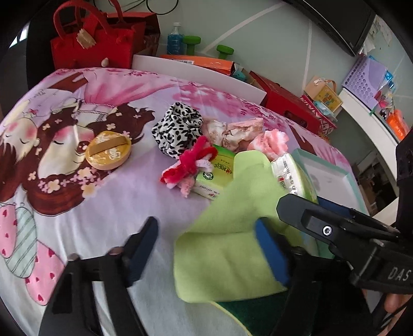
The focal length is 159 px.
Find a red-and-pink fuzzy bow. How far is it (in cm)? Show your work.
Position in the image: (188, 165)
Edge pixels: (170, 188), (212, 145)
Size in pixels = √((212 - 170)² + (188 - 145)²) = 60 px
Actual size ≈ 5.6 cm
Distance = focal length · actual size / size in pixels = 159 · 5.6 / 60 = 14.8 cm
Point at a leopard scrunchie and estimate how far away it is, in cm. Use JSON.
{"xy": [178, 127], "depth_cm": 14.3}
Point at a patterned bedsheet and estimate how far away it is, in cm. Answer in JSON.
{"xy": [109, 207], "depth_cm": 12.1}
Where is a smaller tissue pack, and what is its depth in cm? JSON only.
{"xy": [214, 172], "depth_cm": 15.8}
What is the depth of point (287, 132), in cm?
36.7
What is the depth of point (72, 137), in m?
0.141
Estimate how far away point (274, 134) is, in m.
0.158
